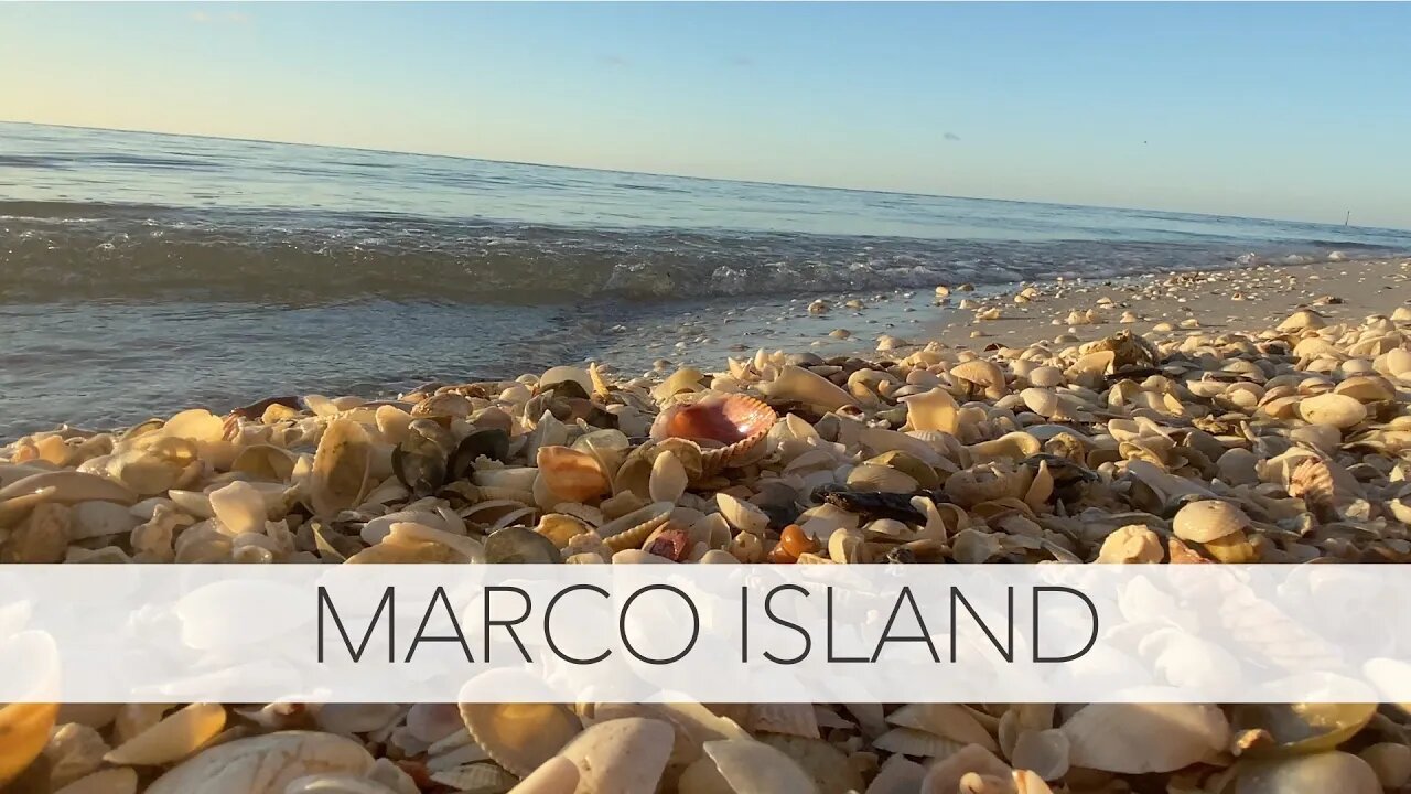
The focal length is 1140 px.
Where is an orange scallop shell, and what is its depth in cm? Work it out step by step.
Location: (717, 426)
Edge pixels: (653, 427), (774, 424)
Apparent size = sqrt((774 - 653)^2 + (427 - 424)^2) = 121 px
Real size ≈ 5.6 cm
Depth = focal length * real size / apparent size = 1140 * 5.6 / 121 = 52.8 cm
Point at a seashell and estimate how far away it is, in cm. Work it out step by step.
Location: (1144, 737)
Edge pixels: (1068, 739), (1229, 732)
Apparent size = sqrt((1229 - 1068)^2 + (739 - 732)^2) = 161 px
Real size ≈ 4.5 cm
Depth = focal length * real size / apparent size = 1140 * 4.5 / 161 = 31.9 cm
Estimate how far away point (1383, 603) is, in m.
0.37
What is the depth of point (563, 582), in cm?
37.1
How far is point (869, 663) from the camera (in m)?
0.35
